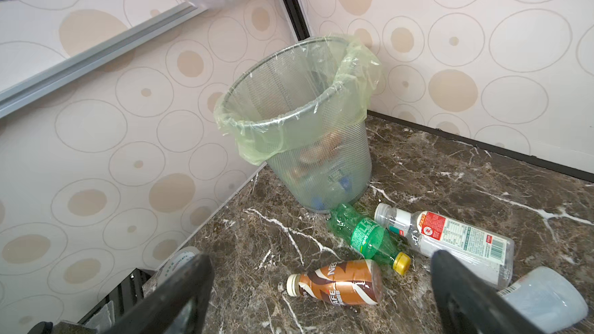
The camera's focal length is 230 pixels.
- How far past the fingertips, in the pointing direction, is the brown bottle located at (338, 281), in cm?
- 16.2 cm
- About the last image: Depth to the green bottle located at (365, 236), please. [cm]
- 39.3 cm
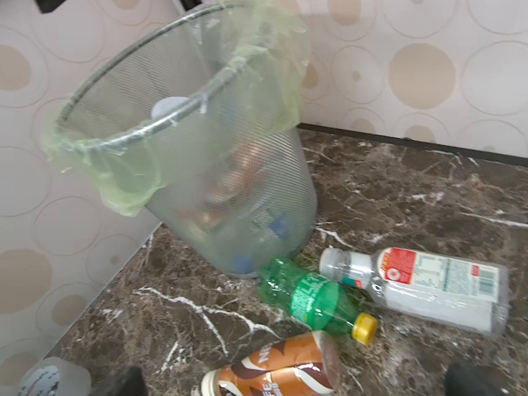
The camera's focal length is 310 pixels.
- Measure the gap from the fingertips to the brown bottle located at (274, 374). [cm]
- 26.0 cm
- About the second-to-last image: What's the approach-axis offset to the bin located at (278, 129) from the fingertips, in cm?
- 23.0 cm
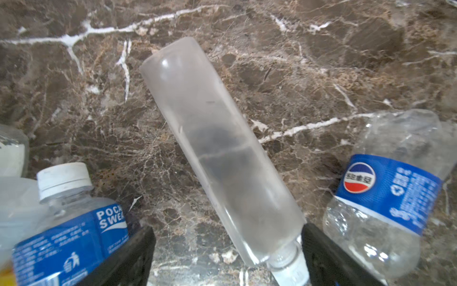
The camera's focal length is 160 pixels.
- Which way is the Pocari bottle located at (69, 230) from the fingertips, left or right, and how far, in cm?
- left by 10.9 cm
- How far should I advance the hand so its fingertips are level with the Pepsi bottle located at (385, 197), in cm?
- 3.1 cm
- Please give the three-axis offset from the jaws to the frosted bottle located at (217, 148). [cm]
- left by 0.9 cm, up by 2.4 cm, forward by 5.3 cm
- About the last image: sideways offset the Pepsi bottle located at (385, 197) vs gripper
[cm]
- right by 12.2 cm
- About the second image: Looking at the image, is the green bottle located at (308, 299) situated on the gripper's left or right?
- right
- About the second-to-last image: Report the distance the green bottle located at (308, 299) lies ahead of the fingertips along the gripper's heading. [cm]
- 21.6 cm
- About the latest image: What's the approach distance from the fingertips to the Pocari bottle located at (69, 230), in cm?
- 0.9 cm
